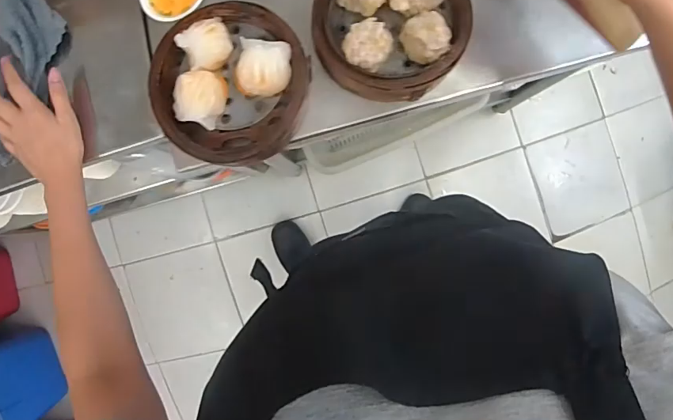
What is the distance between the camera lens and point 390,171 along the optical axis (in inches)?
50.74

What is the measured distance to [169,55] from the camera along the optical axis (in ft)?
1.35

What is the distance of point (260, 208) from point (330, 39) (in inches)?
36.38

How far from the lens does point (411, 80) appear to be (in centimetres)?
40.5

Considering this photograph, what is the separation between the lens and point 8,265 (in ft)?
4.19

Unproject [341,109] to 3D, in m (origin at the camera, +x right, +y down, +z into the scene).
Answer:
(0.012, -0.264, 1.267)

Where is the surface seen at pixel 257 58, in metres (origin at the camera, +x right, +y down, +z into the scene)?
(-0.069, -0.127, 0.398)

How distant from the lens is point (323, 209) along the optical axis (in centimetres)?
131.0

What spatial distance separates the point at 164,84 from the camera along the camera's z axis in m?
0.41

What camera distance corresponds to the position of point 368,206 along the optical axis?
1.31 m

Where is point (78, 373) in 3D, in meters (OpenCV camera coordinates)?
(-0.213, 0.142, 0.346)

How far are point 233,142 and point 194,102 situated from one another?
5.8cm

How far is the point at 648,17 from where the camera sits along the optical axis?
11.27 inches

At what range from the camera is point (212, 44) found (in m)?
0.40
